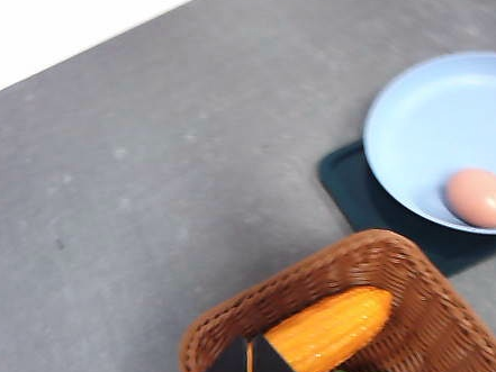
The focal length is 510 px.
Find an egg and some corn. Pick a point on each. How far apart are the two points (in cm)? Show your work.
Egg: pixel (480, 198), depth ≈ 42.2 cm
Corn: pixel (321, 337), depth ≈ 36.8 cm
Offset in the image plane ≈ 17.2 cm
Depth offset = 42.2 − 36.8 = 5.4 cm
Total distance = √(offset in the image plane² + depth offset²) = √(17.2² + 5.4²) = 18.0 cm
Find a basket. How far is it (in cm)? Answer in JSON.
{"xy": [435, 346], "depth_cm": 37.8}
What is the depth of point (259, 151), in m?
0.547
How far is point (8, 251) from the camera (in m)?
0.541
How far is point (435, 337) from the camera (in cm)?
37.7
